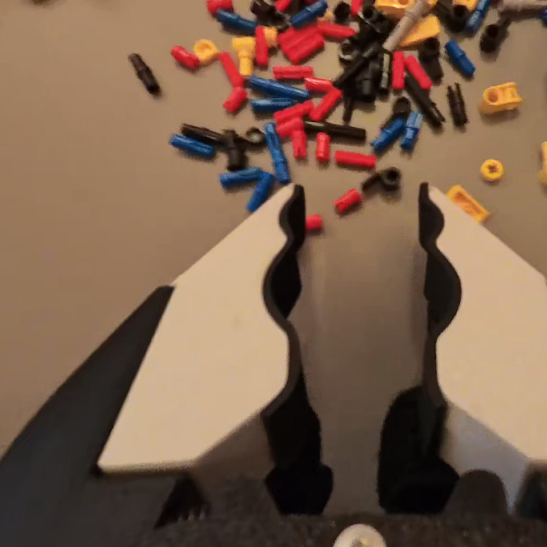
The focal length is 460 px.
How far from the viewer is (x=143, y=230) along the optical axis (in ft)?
0.595

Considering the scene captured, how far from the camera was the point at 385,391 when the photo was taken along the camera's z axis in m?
0.159

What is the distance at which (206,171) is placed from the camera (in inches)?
7.08

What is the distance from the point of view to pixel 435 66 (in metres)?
0.164

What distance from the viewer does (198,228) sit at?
0.178 meters

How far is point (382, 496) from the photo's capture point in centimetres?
15.5

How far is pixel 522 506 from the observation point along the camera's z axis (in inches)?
2.46

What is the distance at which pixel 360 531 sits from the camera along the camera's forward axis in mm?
54

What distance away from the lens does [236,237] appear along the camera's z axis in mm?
112
